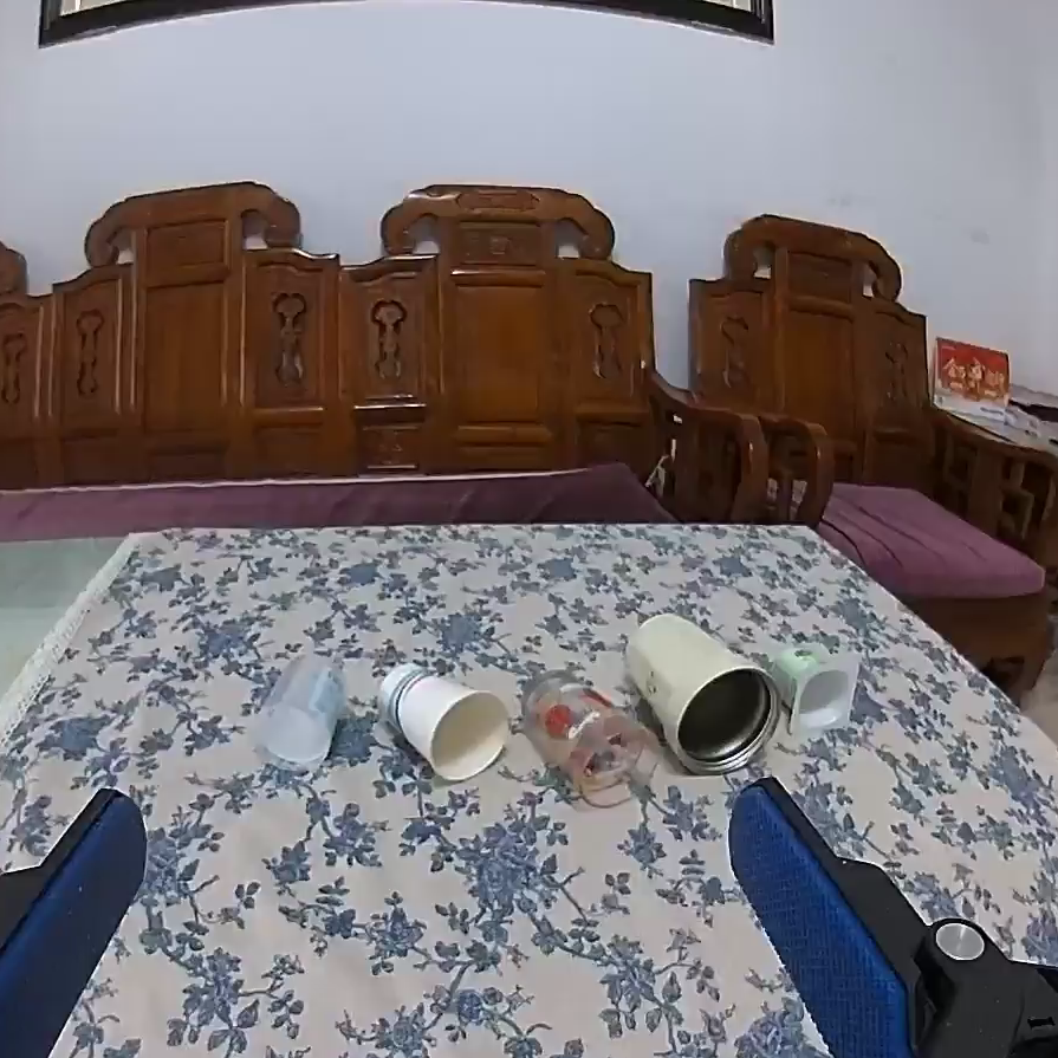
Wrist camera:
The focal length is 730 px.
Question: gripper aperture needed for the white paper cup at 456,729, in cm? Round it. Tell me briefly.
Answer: The span of the white paper cup at 456,729 from edge to edge is 6 centimetres.

